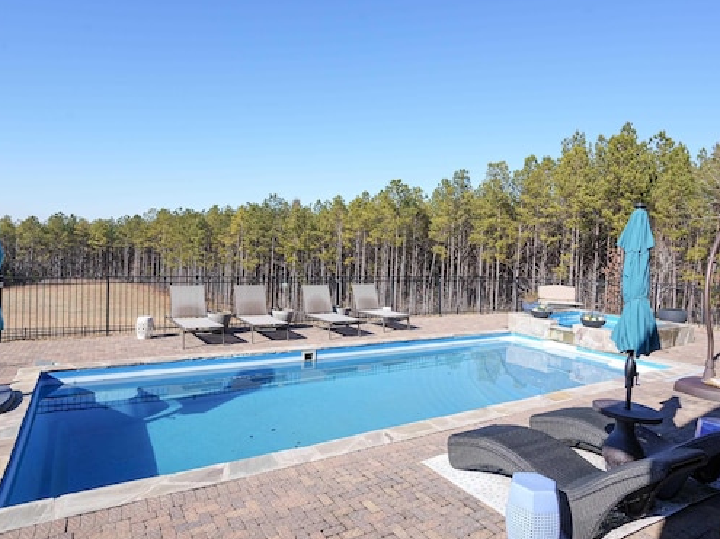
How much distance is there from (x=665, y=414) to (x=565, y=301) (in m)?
8.00

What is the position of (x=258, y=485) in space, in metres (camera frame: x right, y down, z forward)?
(-0.78, 1.65, 3.61)

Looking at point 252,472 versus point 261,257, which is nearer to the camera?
point 252,472

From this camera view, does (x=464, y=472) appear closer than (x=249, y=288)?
Yes

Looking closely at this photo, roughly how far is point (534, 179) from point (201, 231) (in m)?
28.4

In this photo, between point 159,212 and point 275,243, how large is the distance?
62.0 ft

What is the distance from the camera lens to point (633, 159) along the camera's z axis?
2356cm

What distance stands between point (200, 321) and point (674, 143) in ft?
98.1

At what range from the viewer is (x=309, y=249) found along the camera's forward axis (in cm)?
3563

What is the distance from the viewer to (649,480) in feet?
9.24

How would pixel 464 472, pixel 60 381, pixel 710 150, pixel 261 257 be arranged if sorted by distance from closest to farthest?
pixel 464 472 → pixel 60 381 → pixel 710 150 → pixel 261 257

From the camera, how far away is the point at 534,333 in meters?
11.3

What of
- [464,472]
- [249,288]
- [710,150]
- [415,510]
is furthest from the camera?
[710,150]

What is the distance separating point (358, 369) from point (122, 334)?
4.91 metres

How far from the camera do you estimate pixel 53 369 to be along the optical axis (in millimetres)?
6660

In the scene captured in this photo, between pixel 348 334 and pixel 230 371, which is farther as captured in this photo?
pixel 348 334

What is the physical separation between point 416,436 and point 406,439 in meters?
0.14

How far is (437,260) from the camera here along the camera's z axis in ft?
128

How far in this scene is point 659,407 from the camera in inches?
239

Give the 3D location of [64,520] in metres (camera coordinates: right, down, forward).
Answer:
(-1.90, 1.61, 3.01)

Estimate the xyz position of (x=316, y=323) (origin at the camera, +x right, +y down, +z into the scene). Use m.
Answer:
(-1.10, 1.34, 11.74)

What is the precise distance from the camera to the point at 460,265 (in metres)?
34.6

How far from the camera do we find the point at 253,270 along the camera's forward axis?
129ft
